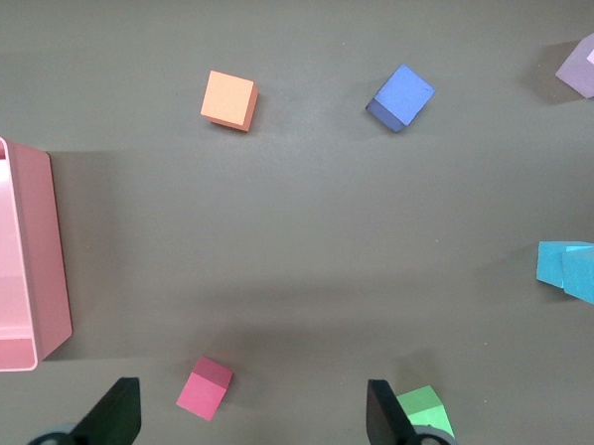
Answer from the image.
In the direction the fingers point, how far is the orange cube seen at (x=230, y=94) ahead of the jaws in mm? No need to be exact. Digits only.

364

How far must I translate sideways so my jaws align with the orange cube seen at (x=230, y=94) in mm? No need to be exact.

left 54

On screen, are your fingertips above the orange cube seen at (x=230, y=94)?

no

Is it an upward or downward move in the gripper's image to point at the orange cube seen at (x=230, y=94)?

up

